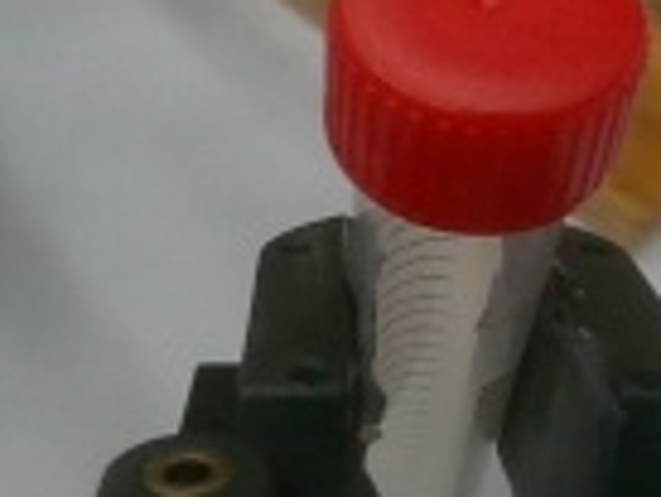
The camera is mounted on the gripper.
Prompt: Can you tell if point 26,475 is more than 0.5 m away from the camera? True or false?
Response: false

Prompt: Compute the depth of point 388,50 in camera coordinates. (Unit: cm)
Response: Its depth is about 5.9 cm.

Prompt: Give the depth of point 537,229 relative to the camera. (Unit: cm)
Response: It's about 6.7 cm away.

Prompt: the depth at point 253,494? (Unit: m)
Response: Somewhere near 0.068 m.

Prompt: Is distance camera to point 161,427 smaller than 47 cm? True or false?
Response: true

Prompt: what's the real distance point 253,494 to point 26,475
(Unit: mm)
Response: 160 mm or so.

